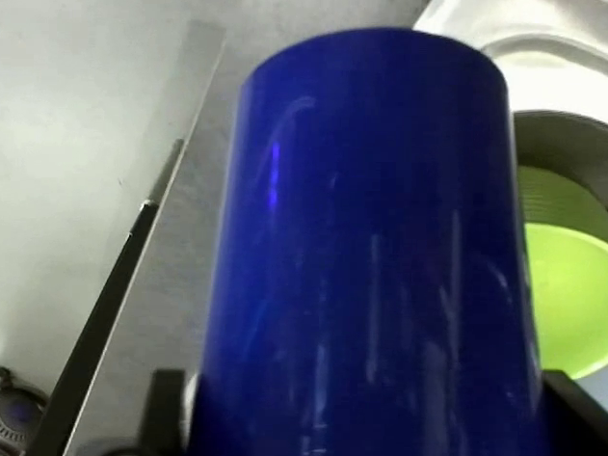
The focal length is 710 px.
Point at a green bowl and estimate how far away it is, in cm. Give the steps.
Pixel: (588, 283)
Edge pixels: (577, 184), (598, 369)
Span in the image = sqrt((598 - 577)**2 + (369 - 184)**2) = 186 px
Physical span ~ 10.7 cm
Distance from the camera = focal length * physical span / span in the image = 710 * 10.7 / 186 = 40.8 cm
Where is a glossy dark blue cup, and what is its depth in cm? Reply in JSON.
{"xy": [369, 441], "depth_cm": 11.6}
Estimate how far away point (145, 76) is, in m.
1.242
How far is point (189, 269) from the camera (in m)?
0.364
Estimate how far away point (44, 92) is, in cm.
129.6
